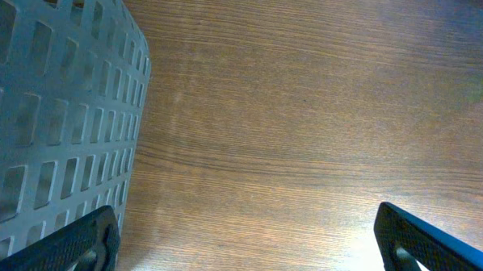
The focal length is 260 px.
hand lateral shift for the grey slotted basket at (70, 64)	left 12.1 cm
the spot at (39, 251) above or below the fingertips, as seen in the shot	below
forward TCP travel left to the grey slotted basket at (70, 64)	10.7 cm
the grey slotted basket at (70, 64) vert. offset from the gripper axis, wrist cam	up 3.2 cm
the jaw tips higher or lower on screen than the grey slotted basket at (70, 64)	lower
